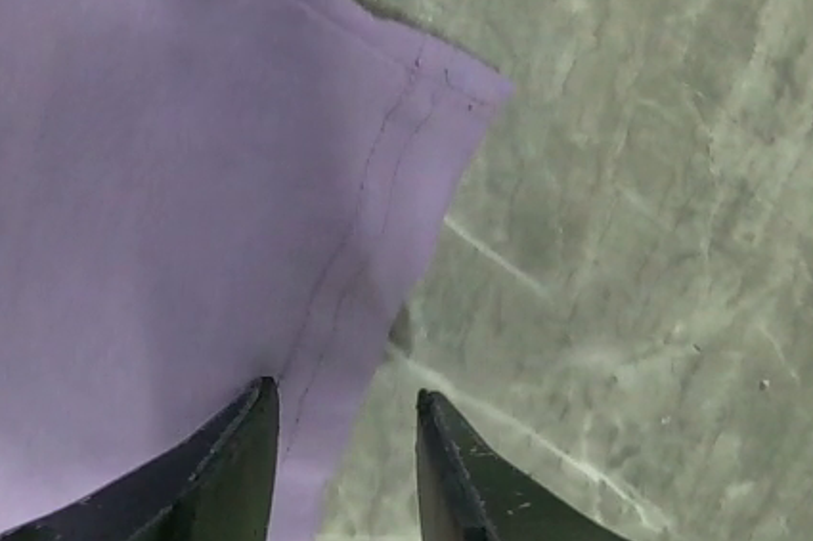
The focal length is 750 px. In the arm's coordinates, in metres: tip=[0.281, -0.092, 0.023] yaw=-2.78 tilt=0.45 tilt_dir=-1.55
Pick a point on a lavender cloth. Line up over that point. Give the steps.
Lavender cloth: at (104, 169)
Going straight down, the gripper lands at: (338, 368)
Error right in the image ≈ -0.042 m
Error up in the image ≈ 0.046 m
Image right, in the arm's axes = (cos(yaw), sin(yaw)) = (cos(-2.78), sin(-2.78)) = (-0.935, -0.354)
Image up, in the arm's axes = (-sin(yaw), cos(yaw)) = (0.354, -0.935)
Move = error right × image right + error up × image up = -0.042 × (-0.935, -0.354) + 0.046 × (0.354, -0.935) = (0.056, -0.028) m
Goal = tip + move = (0.281, -0.092) + (0.056, -0.028) = (0.337, -0.120) m
Distance to move = √(0.056² + (-0.028)²) = 0.063 m
Lined up before the move (within 0.02 m)? 0.063 ≥ 0.02, so no
